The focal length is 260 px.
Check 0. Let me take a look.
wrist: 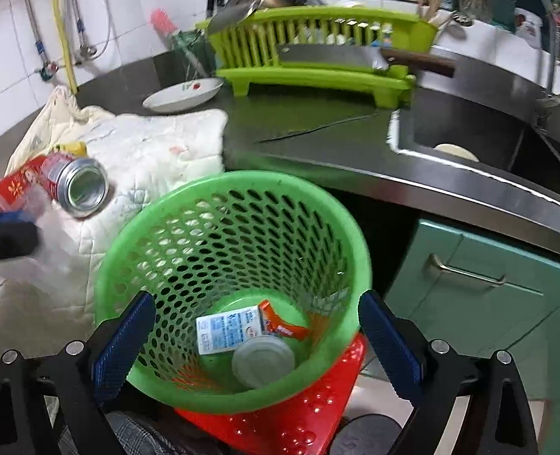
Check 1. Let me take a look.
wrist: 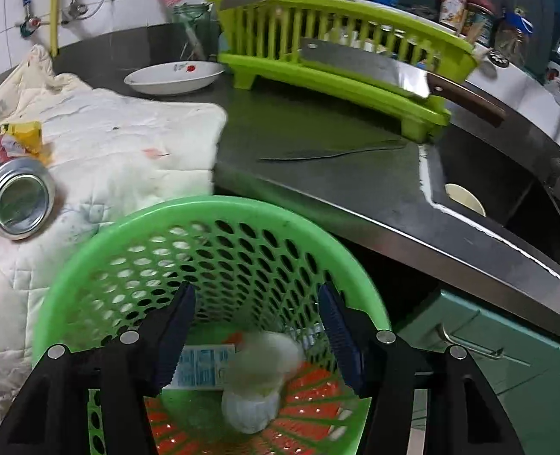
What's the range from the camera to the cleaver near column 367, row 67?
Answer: 29.2 centimeters
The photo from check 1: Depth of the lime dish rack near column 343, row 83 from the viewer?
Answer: 32.3 centimeters
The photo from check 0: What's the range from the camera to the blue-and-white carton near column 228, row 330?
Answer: 37.6 centimeters
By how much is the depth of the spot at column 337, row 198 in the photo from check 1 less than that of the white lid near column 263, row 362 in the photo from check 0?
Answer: 11.3 centimeters
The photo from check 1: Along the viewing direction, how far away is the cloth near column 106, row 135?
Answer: 24.1 centimeters
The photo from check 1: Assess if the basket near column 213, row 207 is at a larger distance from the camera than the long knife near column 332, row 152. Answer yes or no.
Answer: no
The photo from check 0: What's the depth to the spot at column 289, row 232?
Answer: 34.6 centimeters
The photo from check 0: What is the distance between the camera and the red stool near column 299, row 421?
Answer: 32.1 centimeters
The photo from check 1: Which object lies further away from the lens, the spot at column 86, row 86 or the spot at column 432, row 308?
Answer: the spot at column 86, row 86
